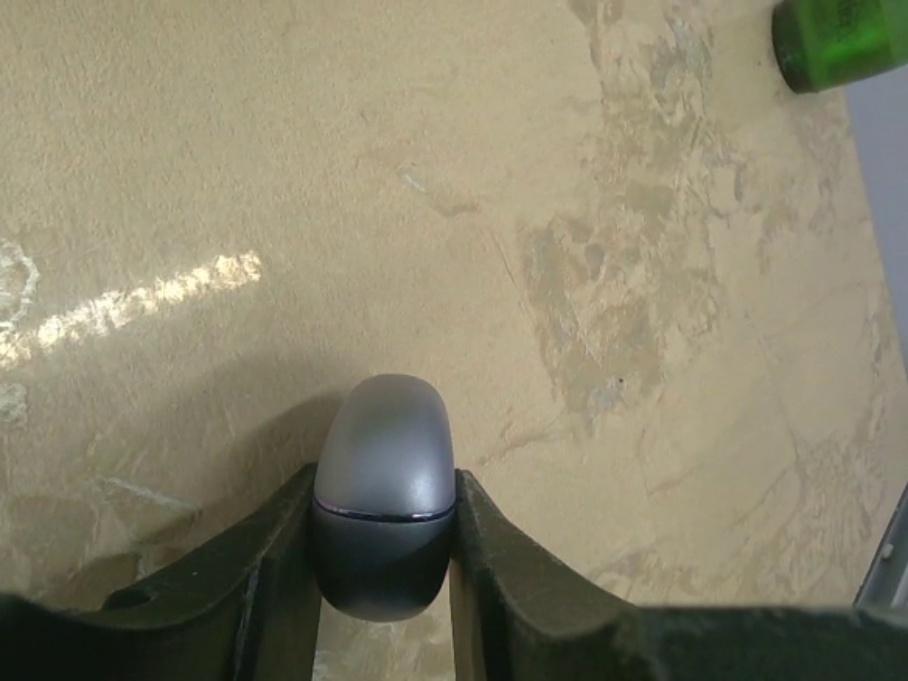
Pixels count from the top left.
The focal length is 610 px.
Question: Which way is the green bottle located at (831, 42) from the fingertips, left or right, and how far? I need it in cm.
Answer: right: 24.6 cm

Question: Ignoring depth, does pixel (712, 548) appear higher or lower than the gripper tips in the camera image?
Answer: lower

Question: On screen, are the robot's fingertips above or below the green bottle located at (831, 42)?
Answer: below

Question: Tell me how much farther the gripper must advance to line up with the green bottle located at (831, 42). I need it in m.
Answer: around 0.290 m

